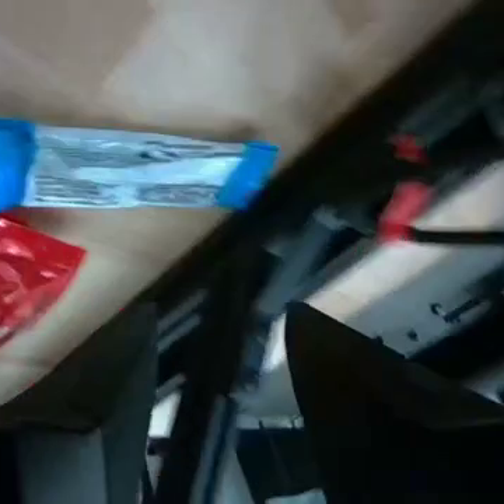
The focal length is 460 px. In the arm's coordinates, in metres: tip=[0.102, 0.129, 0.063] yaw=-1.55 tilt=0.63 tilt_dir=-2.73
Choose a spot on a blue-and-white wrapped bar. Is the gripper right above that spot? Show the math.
Blue-and-white wrapped bar: at (125, 165)
Where the gripper would land: (165, 142)
Error right in the picture ≈ -0.014 m
Error up in the picture ≈ -0.005 m
Picture right, in the arm's axes = (cos(yaw), sin(yaw)) = (cos(-1.55), sin(-1.55)) = (0.021, -1.000)
Picture up, in the arm's axes = (-sin(yaw), cos(yaw)) = (1.000, 0.021)
Move = error right × picture right + error up × picture up = -0.014 × (0.021, -1.000) + (-0.005) × (1.000, 0.021) = (-0.005, 0.014) m
Goal = tip + move = (0.102, 0.129) + (-0.005, 0.014) = (0.097, 0.143) m
Distance to move = √((-0.005)² + 0.014²) = 0.015 m
Lined up (within 0.02 m)? 0.015 < 0.02, so yes
